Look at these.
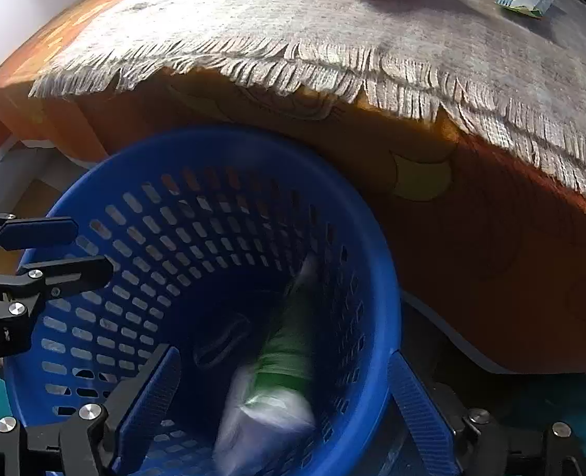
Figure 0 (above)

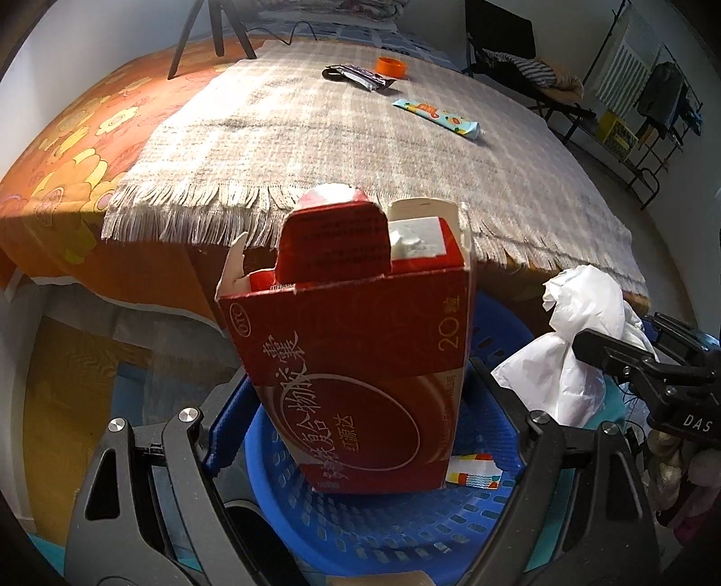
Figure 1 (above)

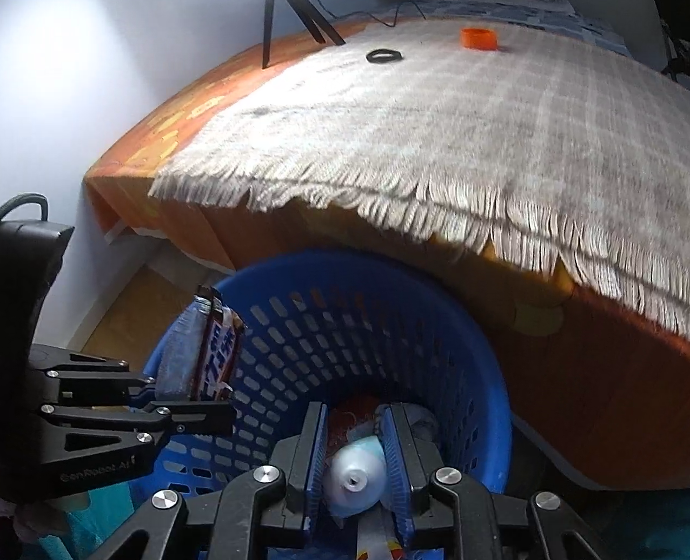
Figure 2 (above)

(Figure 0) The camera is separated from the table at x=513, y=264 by 138 mm.
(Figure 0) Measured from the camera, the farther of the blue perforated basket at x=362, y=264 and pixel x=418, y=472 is pixel x=418, y=472.
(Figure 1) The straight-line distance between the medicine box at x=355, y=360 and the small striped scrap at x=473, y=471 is 256 mm.
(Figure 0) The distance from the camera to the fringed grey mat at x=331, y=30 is 148 mm.
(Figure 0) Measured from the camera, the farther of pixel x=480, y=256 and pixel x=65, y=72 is pixel x=65, y=72.
